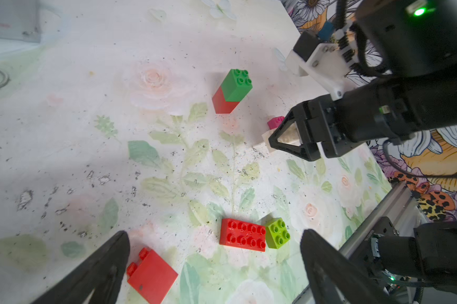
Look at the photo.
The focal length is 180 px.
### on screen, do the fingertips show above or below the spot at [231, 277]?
above

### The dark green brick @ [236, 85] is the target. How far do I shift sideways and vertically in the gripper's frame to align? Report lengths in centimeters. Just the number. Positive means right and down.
(2.9, -3.6)

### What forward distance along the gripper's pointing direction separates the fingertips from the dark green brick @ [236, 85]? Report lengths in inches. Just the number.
8.6

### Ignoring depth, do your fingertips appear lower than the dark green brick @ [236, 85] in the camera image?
yes

